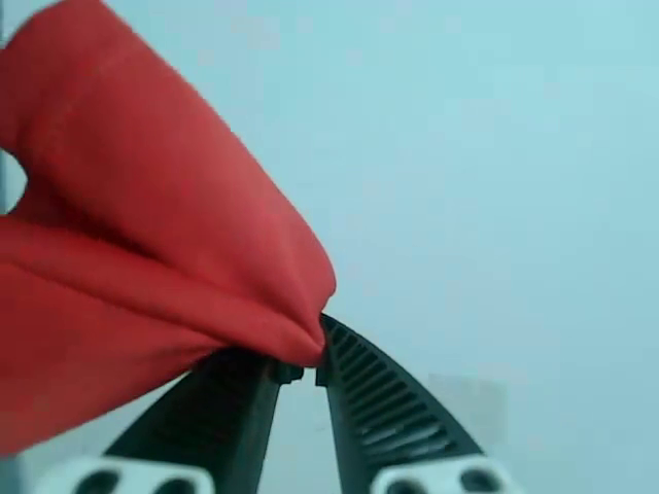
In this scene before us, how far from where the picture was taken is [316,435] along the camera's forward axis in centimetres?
39.6

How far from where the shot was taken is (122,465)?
72 mm

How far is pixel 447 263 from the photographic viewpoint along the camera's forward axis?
41.4 cm

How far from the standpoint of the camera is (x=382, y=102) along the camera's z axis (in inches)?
15.84

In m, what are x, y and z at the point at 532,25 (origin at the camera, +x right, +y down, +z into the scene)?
(0.170, -0.196, 0.411)

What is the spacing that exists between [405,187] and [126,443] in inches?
13.83

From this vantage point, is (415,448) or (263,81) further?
(263,81)

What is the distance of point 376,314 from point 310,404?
9.5cm

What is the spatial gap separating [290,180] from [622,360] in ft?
1.137

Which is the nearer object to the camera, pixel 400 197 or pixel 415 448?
pixel 415 448

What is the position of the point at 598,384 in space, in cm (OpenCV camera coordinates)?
(24.0, 12.7, 43.2)

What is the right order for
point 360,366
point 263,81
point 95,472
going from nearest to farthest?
point 95,472 → point 360,366 → point 263,81

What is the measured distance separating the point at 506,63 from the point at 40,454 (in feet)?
1.686

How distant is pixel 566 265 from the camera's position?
0.423 m

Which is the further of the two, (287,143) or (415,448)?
(287,143)

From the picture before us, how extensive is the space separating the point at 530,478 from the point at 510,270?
0.196m

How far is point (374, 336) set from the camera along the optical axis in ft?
1.350

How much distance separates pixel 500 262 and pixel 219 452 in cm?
37.7

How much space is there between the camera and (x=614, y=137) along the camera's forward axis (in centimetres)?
42.1

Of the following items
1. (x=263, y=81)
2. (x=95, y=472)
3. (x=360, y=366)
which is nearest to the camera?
(x=95, y=472)

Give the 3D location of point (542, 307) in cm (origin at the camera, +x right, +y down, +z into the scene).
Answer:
(18.4, 5.4, 42.4)

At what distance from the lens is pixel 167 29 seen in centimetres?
37.9

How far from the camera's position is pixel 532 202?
16.47 inches
